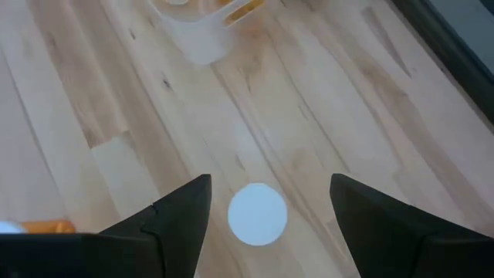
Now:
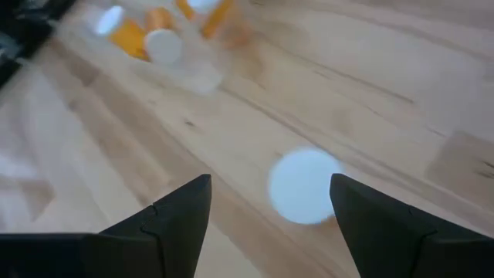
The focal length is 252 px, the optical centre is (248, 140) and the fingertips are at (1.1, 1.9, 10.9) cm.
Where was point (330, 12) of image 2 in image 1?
[330, 53]
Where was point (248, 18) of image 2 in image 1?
[267, 12]
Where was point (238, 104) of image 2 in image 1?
[221, 93]
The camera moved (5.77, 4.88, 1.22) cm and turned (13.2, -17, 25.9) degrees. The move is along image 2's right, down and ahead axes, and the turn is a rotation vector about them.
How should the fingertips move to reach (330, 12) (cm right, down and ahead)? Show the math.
In image 1: (330, 53)
Lens distortion: small
With the camera's turn undone = (330, 53) rotated by (-13.2, 17, -25.9) degrees = (373, 61)
Shift in y = 61 − 12 = 49 px
Pixels from centre = 61 − 140 = -79 px
Depth = (focal length × move down − pixels from centre × move ahead) ÷ shift = (252 × 4.88 − (-79) × 1.22) ÷ 49 = (1229.76 − (-96.38)) ÷ 49 = 1326.14 ÷ 49 = 27.1 cm
Right of the camera ≈ 8.9 cm
Down from the camera ≈ -13.9 cm
Offset = (right, down, depth) − fingertips = (8.9, -13.9, 27.1) − (1.1, 1.9, 10.9) = (7.8, -15.8, 16.2) cm
Is that point where the fingertips would close? no
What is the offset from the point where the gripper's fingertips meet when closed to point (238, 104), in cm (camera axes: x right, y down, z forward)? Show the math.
In image 1: (221, 93)
Lens distortion: small
With the camera's turn undone = (221, 93) rotated by (-13.2, 17, -25.9) degrees = (289, 150)
Shift in x = 289 − 238 = 51 px
Pixels from centre = 289 − 248 = 41 px
Depth = (focal length × move right − pixels from centre × move ahead) ÷ shift = (252 × 5.77 − 41 × 1.22) ÷ 51 = (1454.04 − 50.02) ÷ 51 = 1404.02 ÷ 51 = 27.5 cm
Right of the camera = (x − centre x) × depth ÷ focal length = (238 − 248) × 27.5 ÷ 252 = -1.1 cm
Down from the camera = (y − centre y) × depth ÷ focal length = (104 − 140) × 27.5 ÷ 252 = -3.9 cm
Offset = (right, down, depth) − fingertips = (-1.1, -3.9, 27.5) − (1.1, 1.9, 10.9) = (-2.2, -5.8, 16.6) cm
Is that point where the fingertips would close? no
